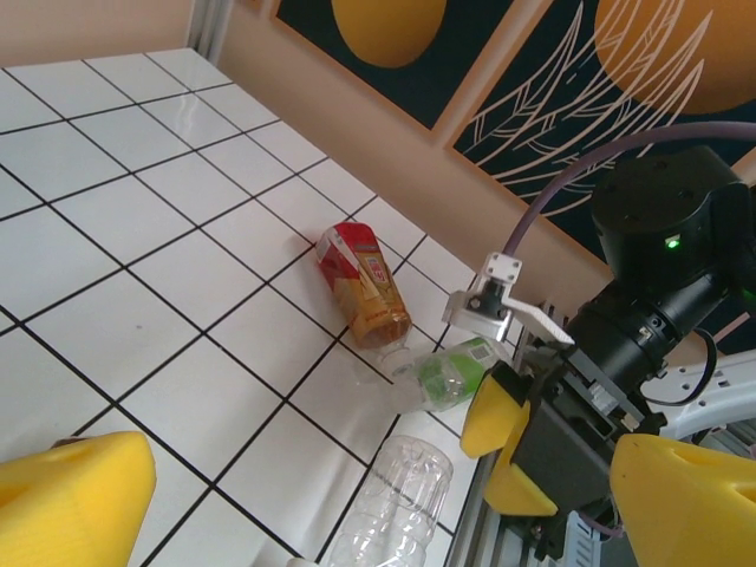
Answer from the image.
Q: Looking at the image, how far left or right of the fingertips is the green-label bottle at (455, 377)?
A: right 7.8 cm
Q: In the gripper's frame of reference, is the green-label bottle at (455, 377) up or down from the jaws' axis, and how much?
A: down 22.4 cm
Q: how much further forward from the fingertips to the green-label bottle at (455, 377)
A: 31.9 cm
